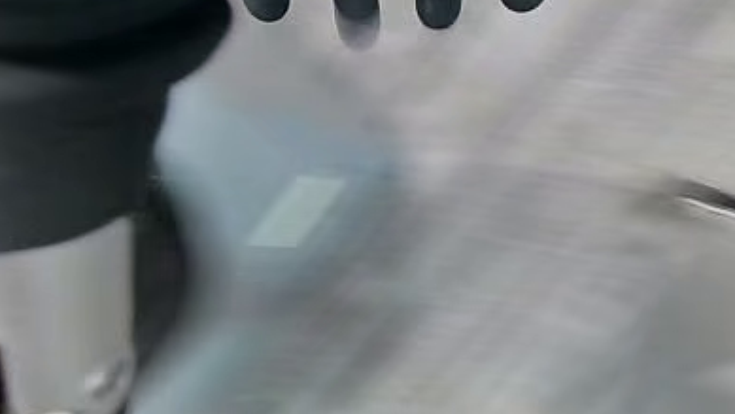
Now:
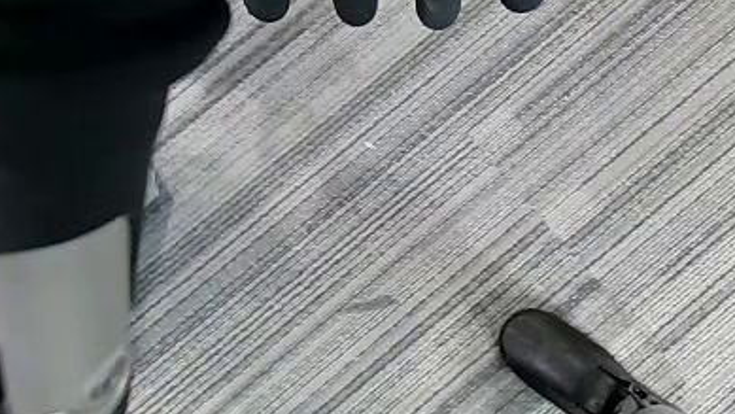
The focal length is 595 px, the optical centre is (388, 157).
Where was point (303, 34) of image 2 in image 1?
hidden
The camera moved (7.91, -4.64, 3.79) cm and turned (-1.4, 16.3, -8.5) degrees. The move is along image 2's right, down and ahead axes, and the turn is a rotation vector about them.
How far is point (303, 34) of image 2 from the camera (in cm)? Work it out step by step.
Match in image 1: hidden, so can't triangulate
Depth by eye: about 65.0 cm
